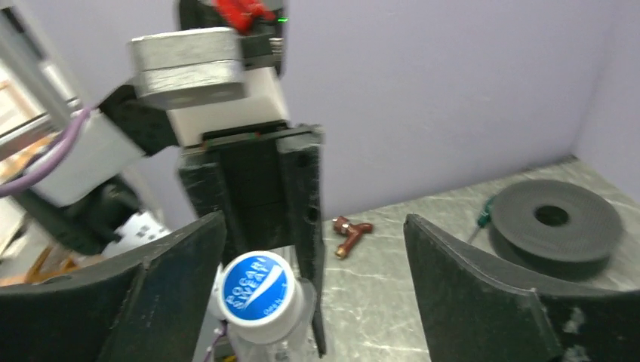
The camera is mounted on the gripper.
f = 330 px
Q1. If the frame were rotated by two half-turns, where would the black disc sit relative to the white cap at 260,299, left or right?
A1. right

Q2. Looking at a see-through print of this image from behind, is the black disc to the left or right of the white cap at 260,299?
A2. left

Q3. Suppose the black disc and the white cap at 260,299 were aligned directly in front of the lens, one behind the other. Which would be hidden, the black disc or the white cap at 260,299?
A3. the black disc

